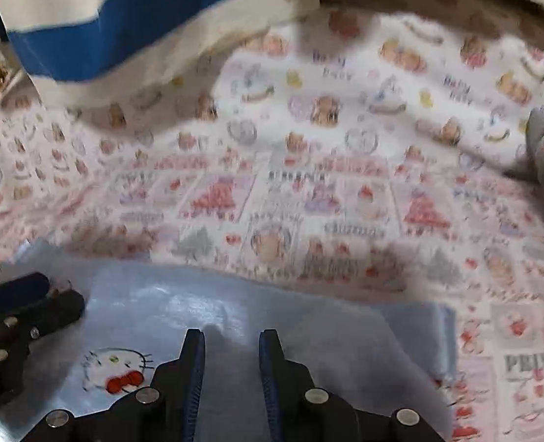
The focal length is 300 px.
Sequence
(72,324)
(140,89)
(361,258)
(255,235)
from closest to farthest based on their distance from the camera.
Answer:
1. (72,324)
2. (361,258)
3. (255,235)
4. (140,89)

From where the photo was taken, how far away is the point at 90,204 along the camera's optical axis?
27.1 cm

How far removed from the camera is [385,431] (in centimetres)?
6.4

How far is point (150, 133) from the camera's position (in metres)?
0.345

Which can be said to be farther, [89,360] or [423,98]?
[423,98]

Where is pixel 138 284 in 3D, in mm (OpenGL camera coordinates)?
(-72, -33, -150)

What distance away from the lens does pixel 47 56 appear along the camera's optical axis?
19.5cm

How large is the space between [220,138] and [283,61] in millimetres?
120

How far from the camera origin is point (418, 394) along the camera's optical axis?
106 mm

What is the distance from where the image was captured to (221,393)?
0.105 m

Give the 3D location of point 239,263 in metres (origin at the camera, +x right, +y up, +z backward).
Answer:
(-0.021, -0.027, -0.194)

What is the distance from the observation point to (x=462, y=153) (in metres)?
0.273

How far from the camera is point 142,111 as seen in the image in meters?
0.328

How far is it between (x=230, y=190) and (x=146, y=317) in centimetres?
14.8

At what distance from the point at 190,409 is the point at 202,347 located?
0.037 meters

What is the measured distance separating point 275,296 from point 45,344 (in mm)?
127

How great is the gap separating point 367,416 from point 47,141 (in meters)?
0.533

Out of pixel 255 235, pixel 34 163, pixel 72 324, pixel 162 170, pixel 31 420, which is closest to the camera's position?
pixel 31 420

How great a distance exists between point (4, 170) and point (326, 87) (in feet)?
1.886

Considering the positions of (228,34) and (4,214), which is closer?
(228,34)

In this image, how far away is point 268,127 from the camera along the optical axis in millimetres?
319

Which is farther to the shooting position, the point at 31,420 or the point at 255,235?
the point at 255,235

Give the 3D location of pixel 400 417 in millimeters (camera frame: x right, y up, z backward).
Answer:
(38, -52, -66)
